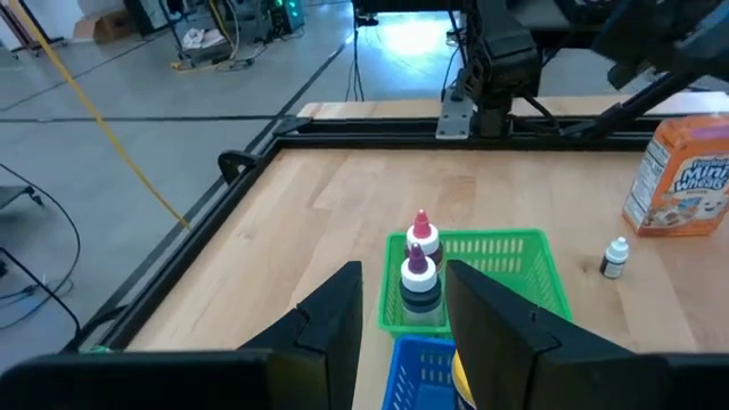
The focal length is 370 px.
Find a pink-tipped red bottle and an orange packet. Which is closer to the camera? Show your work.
Pink-tipped red bottle: pixel (424, 237), depth ≈ 30.1 cm
Orange packet: pixel (677, 201), depth ≈ 35.9 cm
Compare the depths: 30.1 < 35.9
Closer: pink-tipped red bottle
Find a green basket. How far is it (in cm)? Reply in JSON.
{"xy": [509, 254], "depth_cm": 36.7}
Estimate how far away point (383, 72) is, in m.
3.08
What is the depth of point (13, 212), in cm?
228.0
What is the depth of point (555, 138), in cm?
52.2
